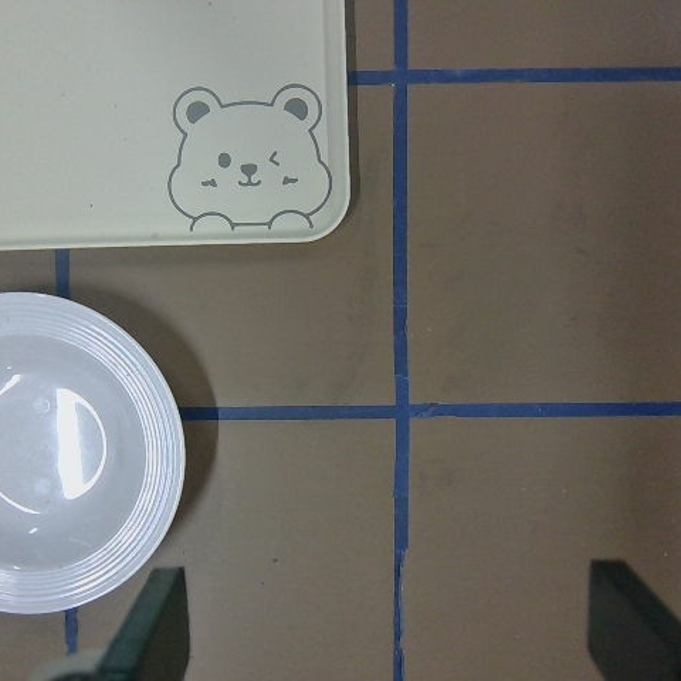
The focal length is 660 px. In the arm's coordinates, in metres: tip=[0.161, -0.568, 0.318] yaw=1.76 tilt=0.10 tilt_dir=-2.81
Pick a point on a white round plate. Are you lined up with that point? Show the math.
White round plate: at (30, 436)
Where the gripper would land: (360, 423)
Gap right in the picture: about -0.240 m
Gap up in the picture: about -0.006 m
Picture right, in the arm's axes = (cos(yaw), sin(yaw)) = (cos(1.76), sin(1.76)) = (-0.188, 0.982)
Picture up, in the arm's axes = (-sin(yaw), cos(yaw)) = (-0.982, -0.188)
Move = gap right * picture right + gap up * picture up = -0.240 * (-0.188, 0.982) + (-0.006) * (-0.982, -0.188) = (0.051, -0.235) m
Target = tip + move = (0.161, -0.568) + (0.051, -0.235) = (0.212, -0.803) m
Distance to move = sqrt(0.051^2 + (-0.235)^2) = 0.240 m
Lined up (within 0.02 m)? 0.240 >= 0.02, so no
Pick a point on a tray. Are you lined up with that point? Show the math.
Tray: at (50, 124)
Where the gripper would land: (360, 423)
Gap right in the picture: about -0.218 m
Gap up in the picture: about 0.218 m
Picture right, in the arm's axes = (cos(yaw), sin(yaw)) = (cos(1.76), sin(1.76)) = (-0.188, 0.982)
Picture up, in the arm's axes = (-sin(yaw), cos(yaw)) = (-0.982, -0.188)
Move = gap right * picture right + gap up * picture up = -0.218 * (-0.188, 0.982) + 0.218 * (-0.982, -0.188) = (-0.173, -0.255) m
Target = tip + move = (0.161, -0.568) + (-0.173, -0.255) = (-0.012, -0.823) m
Distance to move = sqrt((-0.173)^2 + (-0.255)^2) = 0.308 m
Lined up (within 0.02 m)? 0.308 >= 0.02, so no
